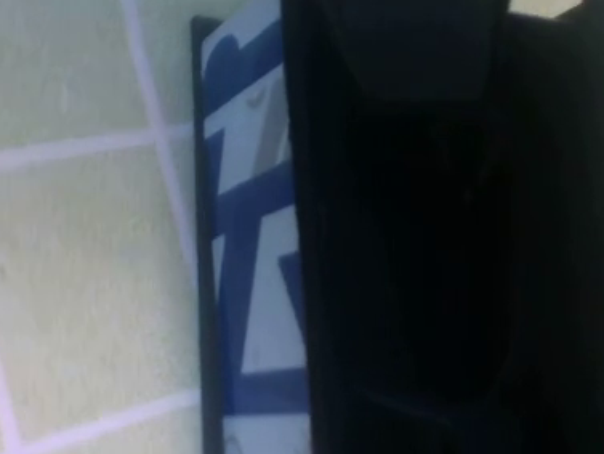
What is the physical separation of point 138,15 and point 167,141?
25mm

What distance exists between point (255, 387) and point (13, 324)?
0.140 ft

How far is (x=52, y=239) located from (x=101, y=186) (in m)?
0.014

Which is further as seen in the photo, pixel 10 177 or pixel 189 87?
pixel 189 87

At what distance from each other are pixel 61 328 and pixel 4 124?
0.121ft

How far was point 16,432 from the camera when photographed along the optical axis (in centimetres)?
16.2

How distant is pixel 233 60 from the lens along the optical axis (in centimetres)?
17.7

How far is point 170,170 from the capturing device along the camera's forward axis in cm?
18.5

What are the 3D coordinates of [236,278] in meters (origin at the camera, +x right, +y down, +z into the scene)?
(-0.012, 0.009, 0.174)

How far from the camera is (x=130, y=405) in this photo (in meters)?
0.172

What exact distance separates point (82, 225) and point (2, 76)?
1.15 inches

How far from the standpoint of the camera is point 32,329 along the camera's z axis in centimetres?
16.7

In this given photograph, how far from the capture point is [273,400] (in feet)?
0.527

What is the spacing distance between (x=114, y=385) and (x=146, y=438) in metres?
0.011

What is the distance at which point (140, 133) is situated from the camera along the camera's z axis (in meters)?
0.183

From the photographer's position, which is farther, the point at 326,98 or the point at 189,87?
the point at 189,87

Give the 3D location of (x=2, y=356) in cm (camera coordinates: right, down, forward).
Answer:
(-5.0, 2.2, 16.4)

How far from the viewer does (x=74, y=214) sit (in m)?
0.174

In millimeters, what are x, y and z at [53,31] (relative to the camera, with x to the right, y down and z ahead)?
(-45, -35, 179)

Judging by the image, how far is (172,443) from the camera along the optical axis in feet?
0.573
